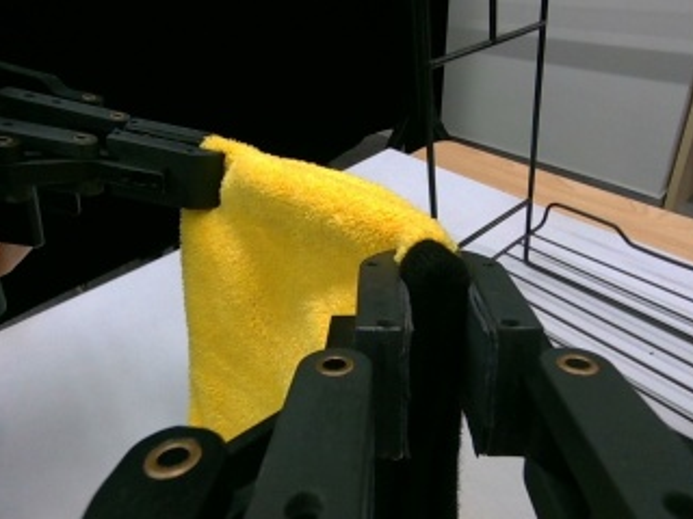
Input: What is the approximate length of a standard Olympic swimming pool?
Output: 50 metres
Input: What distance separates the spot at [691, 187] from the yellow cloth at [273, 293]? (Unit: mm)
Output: About 1653mm
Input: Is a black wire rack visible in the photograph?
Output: Yes, a black wire rack is visible.
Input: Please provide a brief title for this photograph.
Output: Robotic Grippers at a White Table
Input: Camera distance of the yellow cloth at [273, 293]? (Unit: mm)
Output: About 172mm
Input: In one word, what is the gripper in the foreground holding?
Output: Cloth
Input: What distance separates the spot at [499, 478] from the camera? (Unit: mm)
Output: About 253mm
